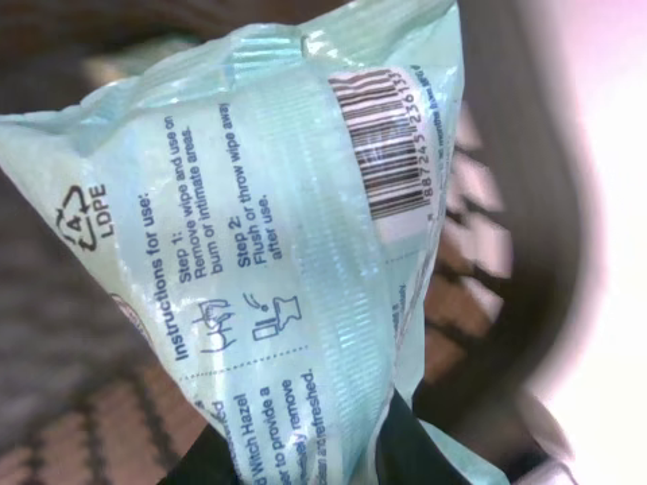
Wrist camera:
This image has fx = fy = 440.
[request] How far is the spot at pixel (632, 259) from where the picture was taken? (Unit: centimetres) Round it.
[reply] ~38 cm
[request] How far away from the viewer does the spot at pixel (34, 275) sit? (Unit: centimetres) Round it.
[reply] ~31 cm
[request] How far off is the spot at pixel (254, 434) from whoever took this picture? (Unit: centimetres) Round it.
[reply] ~7 cm
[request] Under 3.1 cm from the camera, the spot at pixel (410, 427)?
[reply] nope
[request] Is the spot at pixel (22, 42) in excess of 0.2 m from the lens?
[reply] yep
